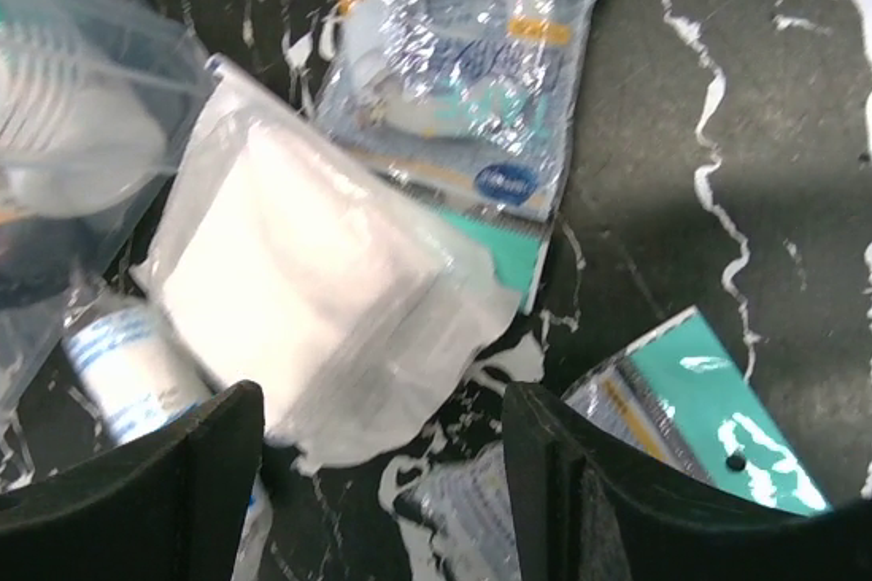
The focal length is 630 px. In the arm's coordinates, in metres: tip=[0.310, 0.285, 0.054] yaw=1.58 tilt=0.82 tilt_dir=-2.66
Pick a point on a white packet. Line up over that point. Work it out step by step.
White packet: pixel (305, 286)
Where the gripper would land: (423, 370)
Offset right in the image ≈ -0.035 m
Offset up in the image ≈ 0.022 m
Image right, in the arm's axes = (cos(yaw), sin(yaw)) = (cos(1.58), sin(1.58)) = (-0.009, 1.000)
Image up, in the arm's axes = (-sin(yaw), cos(yaw)) = (-1.000, -0.009)
Move = offset right · image right + offset up · image up = -0.035 · (-0.009, 1.000) + 0.022 · (-1.000, -0.009) = (-0.022, -0.035) m
New position = tip + move = (0.310, 0.285) + (-0.022, -0.035) = (0.288, 0.250) m
Length of the move = √((-0.022)² + (-0.035)²) = 0.041 m
Lined up before moving (within 0.02 m)? 0.041 ≥ 0.02, so no
